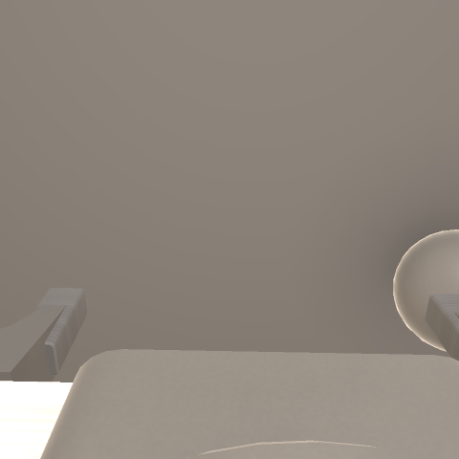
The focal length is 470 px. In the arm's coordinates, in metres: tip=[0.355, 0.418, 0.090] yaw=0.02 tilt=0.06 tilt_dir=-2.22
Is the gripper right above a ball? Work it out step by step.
Ball: at (456, 273)
Spot straight below the gripper: (251, 231)
Error right in the picture ≈ 0.063 m
Error up in the picture ≈ 0.004 m
Picture right, in the arm's axes = (cos(yaw), sin(yaw)) = (cos(0.02), sin(0.02)) = (1.000, 0.020)
Picture up, in the arm's axes = (-sin(yaw), cos(yaw)) = (-0.020, 1.000)
Move = error right × picture right + error up × picture up = 0.063 × (1.000, 0.020) + 0.004 × (-0.020, 1.000) = (0.063, 0.005) m
Goal = tip + move = (0.355, 0.418) + (0.063, 0.005) = (0.418, 0.423) m
Length of the move = √(0.063² + 0.005²) = 0.063 m
Lined up (within 0.02 m)? 0.063 ≥ 0.02, so no
